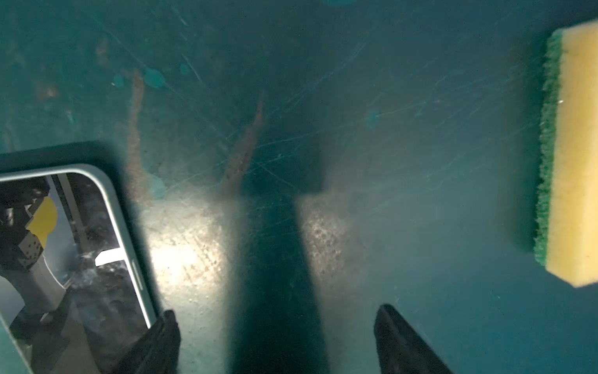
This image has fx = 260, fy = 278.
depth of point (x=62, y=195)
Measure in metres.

0.107

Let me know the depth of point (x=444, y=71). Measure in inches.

4.9

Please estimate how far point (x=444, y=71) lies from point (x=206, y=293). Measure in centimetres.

15.6

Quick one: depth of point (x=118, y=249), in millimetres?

119

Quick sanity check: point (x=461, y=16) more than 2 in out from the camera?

yep

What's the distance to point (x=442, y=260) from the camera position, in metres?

0.161

